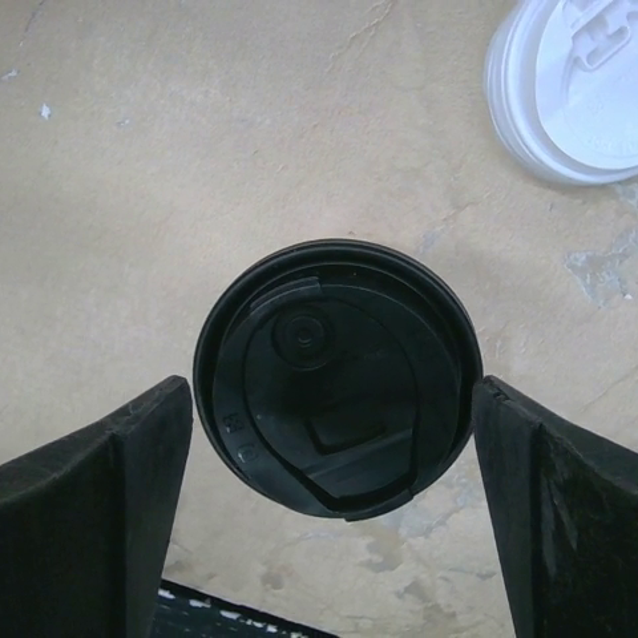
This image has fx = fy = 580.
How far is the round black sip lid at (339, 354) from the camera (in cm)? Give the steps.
Real size ≈ 8.2 cm
Opposite edges: (313, 514), (358, 240)
Apparent size = sqrt((358 - 313)^2 + (514 - 240)^2) = 278 px
Depth = focal length * real size / apparent size = 580 * 8.2 / 278 = 17.1 cm
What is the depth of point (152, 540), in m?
0.12
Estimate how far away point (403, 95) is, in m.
0.26
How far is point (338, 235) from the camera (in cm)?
27.4
